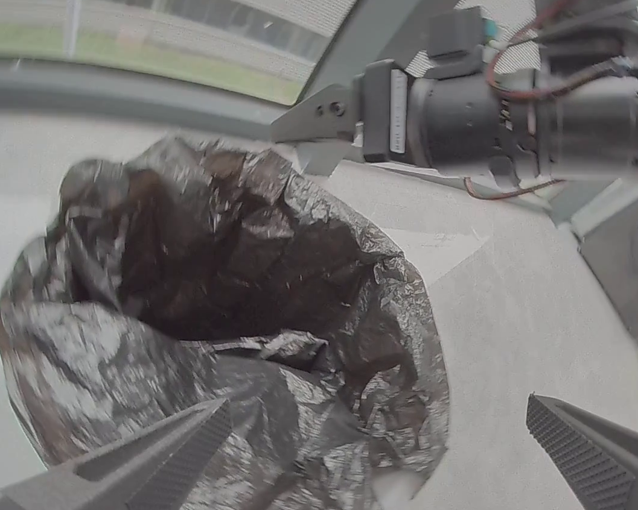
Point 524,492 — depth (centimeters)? 41.0 centimeters.
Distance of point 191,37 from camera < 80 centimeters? Yes.
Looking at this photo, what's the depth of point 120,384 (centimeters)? 11.6 centimeters.
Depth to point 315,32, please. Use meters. 0.519 meters.
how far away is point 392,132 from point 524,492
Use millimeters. 656 millimeters.
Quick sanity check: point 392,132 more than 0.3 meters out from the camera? No.
